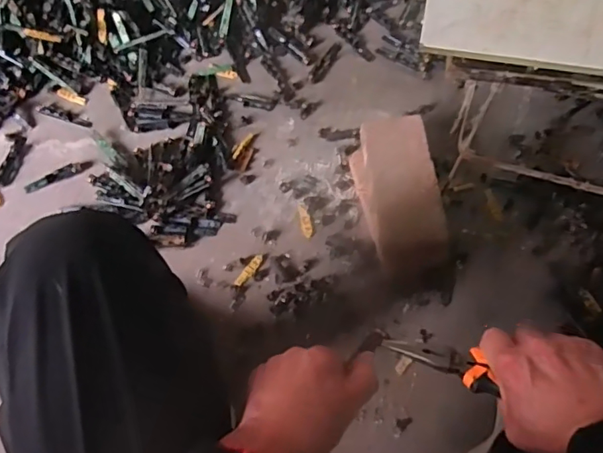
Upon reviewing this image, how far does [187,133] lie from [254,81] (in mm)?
156

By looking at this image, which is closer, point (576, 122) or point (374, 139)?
point (374, 139)

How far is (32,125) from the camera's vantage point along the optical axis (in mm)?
921

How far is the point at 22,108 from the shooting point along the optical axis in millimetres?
931

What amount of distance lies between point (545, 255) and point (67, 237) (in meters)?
0.702

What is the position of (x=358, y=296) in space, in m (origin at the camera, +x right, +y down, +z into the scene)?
(0.087, 0.107, 0.807)

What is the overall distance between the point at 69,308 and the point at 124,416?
7.8cm

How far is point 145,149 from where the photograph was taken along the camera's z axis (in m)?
0.902

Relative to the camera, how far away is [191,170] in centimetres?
86.7

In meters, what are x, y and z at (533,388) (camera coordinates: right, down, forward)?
(0.160, 0.112, 0.365)

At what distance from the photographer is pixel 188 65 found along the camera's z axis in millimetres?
962

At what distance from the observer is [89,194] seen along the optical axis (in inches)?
34.26

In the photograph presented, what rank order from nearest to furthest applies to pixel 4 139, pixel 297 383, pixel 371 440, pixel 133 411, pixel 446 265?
pixel 133 411, pixel 297 383, pixel 371 440, pixel 446 265, pixel 4 139

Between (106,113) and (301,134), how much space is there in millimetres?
347

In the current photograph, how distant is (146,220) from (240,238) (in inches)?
6.05

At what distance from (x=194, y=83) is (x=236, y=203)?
24.7 centimetres

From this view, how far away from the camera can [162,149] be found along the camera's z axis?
0.900 m

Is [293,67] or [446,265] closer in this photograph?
[446,265]

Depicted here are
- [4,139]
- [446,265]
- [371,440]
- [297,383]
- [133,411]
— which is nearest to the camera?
[133,411]

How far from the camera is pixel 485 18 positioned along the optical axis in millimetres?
465

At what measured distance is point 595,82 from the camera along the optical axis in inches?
17.81

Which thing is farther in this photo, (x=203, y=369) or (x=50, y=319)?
(x=203, y=369)

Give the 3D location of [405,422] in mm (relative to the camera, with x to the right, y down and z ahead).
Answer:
(147, 276, 748)
